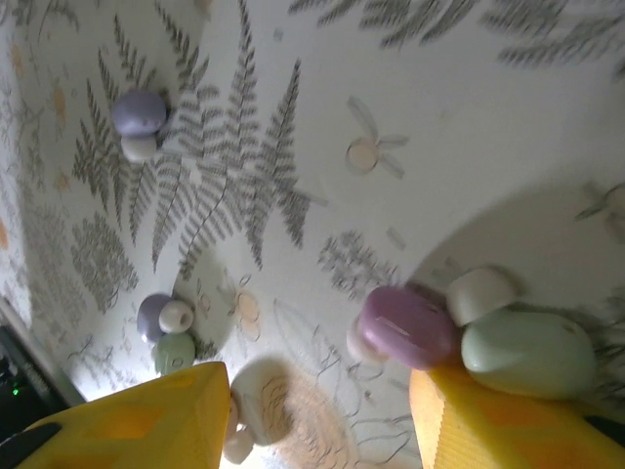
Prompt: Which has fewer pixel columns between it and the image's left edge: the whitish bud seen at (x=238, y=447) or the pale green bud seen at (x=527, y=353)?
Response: the whitish bud

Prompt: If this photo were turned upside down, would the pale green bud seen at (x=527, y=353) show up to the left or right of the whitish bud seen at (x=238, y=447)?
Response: left

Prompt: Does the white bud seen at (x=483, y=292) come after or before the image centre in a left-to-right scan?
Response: after

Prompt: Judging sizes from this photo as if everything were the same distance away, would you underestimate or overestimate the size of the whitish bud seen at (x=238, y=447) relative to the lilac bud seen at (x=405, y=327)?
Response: underestimate

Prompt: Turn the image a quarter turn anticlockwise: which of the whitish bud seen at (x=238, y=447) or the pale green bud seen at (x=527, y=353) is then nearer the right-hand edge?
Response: the whitish bud

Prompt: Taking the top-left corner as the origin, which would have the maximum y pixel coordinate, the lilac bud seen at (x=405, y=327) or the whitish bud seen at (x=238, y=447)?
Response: the whitish bud

